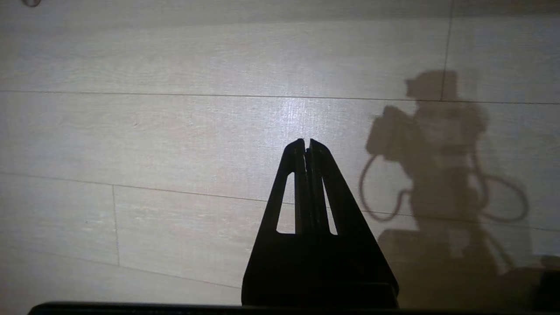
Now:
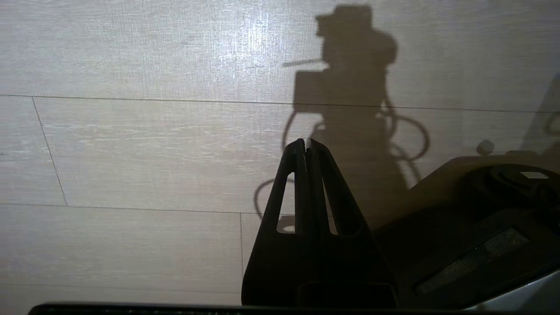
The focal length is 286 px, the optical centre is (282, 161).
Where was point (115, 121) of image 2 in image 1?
[161, 206]
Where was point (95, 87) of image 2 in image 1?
[152, 181]
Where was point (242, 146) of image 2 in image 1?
[249, 233]
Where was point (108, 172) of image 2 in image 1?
[151, 243]
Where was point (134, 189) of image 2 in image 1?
[167, 258]
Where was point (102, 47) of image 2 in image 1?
[160, 155]
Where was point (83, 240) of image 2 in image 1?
[124, 296]
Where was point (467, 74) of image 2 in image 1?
[434, 189]
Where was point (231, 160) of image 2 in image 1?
[241, 244]
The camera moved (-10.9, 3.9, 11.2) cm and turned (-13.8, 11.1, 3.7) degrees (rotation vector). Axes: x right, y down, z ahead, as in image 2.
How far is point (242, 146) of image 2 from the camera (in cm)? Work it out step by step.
Match in image 1: (249, 233)
Lens distortion: small
Corrected for the turn = (249, 233) rotated by (13.8, -11.1, -3.7) degrees = (195, 168)
Parallax in x = 195 − 242 = -47 px
Pixels from centre = 195 − 282 = -87 px
Depth = (focal length × move right − pixels from centre × move ahead) / parallax = (286 × (-10.9) − (-87) × 11.2) / (-47) = (-3117.4 − (-974.4)) / (-47) = -2143 / (-47) = 45.6 cm
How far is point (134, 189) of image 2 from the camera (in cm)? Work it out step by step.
Match in image 1: (167, 258)
Lens distortion: small
Corrected for the turn = (167, 258) rotated by (13.8, -11.1, -3.7) degrees = (110, 201)
Parallax in x = 110 − 134 = -24 px
Pixels from centre = 110 − 282 = -172 px
Depth = (focal length × move right − pixels from centre × move ahead) / parallax = (286 × (-10.9) − (-172) × 11.2) / (-24) = (-3117.4 − (-1926.4)) / (-24) = -1191 / (-24) = 49.6 cm
